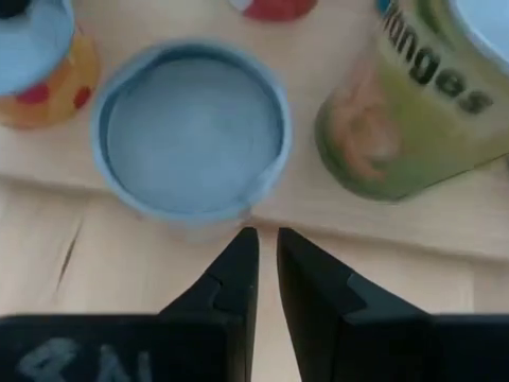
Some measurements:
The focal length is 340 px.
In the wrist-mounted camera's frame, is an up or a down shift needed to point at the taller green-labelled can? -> up
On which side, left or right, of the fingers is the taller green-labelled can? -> right
